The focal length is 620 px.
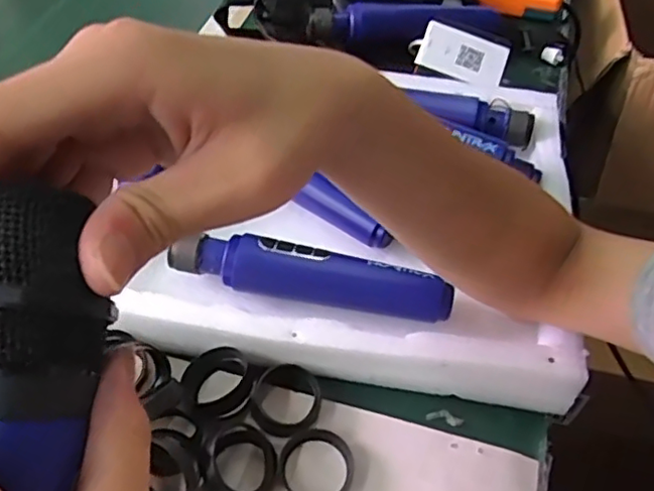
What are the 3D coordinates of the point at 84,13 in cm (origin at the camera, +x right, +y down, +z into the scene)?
(-35.1, -33.4, 91.3)

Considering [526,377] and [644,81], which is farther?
[644,81]

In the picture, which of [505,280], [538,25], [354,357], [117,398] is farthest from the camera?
[538,25]

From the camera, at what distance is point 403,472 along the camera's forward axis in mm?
376

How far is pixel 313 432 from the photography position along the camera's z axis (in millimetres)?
382

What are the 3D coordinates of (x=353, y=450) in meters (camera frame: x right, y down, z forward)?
(0.016, 0.127, 0.381)

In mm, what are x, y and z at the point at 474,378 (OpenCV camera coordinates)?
(91, 83, 384)

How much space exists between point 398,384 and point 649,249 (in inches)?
6.74

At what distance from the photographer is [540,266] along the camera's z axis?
0.350 meters

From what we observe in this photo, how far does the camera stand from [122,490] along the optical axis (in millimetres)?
157

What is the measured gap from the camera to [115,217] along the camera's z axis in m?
0.173

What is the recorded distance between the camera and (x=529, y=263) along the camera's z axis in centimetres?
34.5

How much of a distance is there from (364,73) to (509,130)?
308 millimetres

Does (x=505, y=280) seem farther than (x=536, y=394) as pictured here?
No

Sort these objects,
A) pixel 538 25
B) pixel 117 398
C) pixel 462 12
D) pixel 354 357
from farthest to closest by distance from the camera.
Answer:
pixel 538 25
pixel 462 12
pixel 354 357
pixel 117 398

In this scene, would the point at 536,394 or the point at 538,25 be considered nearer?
the point at 536,394

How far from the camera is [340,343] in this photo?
38.3cm

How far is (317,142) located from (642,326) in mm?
215

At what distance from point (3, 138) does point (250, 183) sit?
6.6 cm

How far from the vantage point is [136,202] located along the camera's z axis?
0.179 meters

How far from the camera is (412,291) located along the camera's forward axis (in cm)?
41.2

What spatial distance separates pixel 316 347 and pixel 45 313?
9.32 inches

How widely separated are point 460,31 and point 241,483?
0.441 metres
